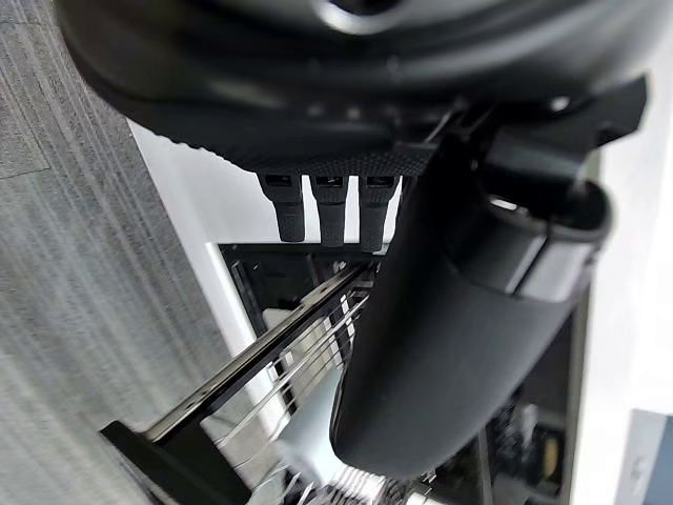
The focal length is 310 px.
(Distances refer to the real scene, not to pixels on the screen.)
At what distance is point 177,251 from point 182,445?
533mm

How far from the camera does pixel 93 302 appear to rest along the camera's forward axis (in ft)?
1.89

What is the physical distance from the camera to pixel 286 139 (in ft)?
0.18

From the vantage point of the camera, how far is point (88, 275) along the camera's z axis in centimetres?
57.2

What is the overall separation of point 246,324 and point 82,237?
1.136 ft

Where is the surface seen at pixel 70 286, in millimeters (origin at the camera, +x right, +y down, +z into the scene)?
(-498, 35, 550)

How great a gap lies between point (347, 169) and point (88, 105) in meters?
0.73

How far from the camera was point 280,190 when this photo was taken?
0.430 feet

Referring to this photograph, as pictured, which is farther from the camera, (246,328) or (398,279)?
(246,328)

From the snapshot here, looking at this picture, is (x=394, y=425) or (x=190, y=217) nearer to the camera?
(x=394, y=425)

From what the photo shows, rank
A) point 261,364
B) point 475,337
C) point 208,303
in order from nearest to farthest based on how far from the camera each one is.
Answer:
point 475,337 → point 261,364 → point 208,303

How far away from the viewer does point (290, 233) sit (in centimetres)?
17.5

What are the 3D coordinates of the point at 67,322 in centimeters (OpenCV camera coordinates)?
(-50.1, 9.8, 54.7)

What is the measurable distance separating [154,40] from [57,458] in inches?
30.18

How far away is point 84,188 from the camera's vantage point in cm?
56.2

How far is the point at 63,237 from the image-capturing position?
54.1 centimetres

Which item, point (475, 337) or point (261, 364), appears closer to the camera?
point (475, 337)

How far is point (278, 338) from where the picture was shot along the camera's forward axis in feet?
1.17

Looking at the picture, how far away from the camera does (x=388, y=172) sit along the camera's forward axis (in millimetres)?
76

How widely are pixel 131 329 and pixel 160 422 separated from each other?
44.6 cm

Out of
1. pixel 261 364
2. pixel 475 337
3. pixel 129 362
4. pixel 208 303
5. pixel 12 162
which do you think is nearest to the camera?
pixel 475 337

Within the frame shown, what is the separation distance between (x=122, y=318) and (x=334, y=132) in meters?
0.73

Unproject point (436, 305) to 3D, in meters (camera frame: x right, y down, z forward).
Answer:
(0.012, 0.005, 0.042)
